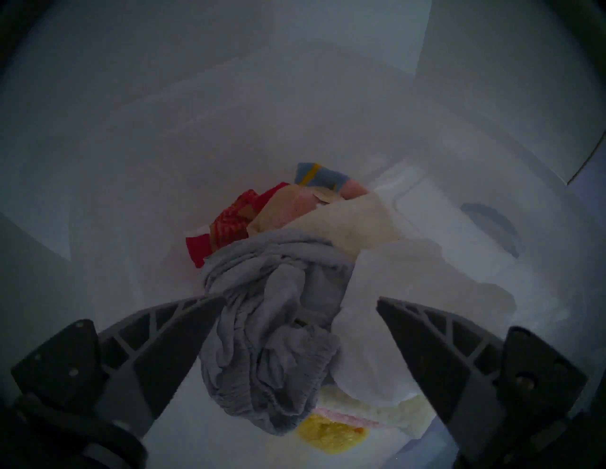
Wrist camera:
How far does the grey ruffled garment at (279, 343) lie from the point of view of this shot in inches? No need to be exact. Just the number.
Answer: 6
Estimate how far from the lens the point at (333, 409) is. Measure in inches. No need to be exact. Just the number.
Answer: 7
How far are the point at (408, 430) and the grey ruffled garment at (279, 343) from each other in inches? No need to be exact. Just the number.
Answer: 5
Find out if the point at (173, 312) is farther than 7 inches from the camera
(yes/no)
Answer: no
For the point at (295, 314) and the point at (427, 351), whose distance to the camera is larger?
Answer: point at (295, 314)
